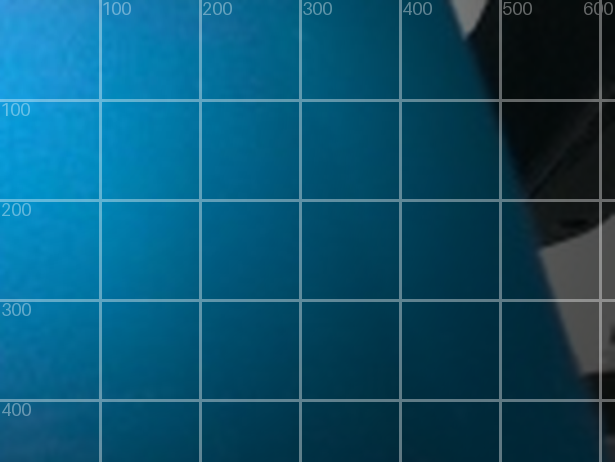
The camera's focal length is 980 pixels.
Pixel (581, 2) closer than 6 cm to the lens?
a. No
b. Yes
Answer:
a.
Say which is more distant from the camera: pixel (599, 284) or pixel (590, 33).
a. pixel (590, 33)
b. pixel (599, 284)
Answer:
b.
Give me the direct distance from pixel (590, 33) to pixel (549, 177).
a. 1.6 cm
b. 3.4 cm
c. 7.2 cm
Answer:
a.
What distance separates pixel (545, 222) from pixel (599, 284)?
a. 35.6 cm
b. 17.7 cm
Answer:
a.
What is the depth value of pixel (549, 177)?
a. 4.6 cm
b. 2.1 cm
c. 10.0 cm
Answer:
c.
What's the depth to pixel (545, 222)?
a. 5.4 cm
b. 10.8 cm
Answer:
b.
